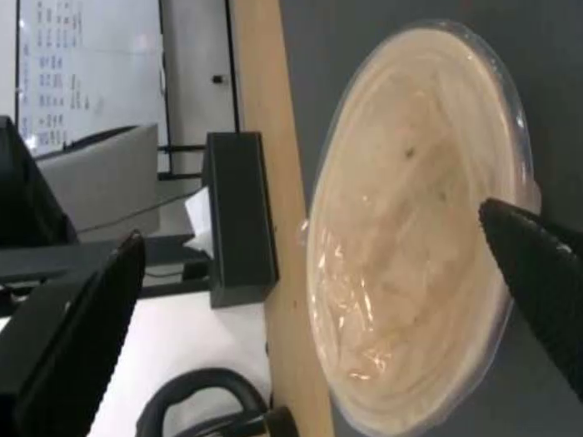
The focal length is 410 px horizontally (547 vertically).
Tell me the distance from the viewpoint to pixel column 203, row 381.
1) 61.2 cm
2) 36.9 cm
1
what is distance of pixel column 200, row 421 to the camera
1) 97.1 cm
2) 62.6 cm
2
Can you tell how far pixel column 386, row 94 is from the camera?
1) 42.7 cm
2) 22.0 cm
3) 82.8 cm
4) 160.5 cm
2
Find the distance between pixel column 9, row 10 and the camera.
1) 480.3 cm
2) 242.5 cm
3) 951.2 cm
2
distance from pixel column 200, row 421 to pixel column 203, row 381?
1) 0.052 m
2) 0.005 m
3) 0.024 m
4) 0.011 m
1
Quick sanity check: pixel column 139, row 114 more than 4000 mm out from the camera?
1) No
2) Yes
1
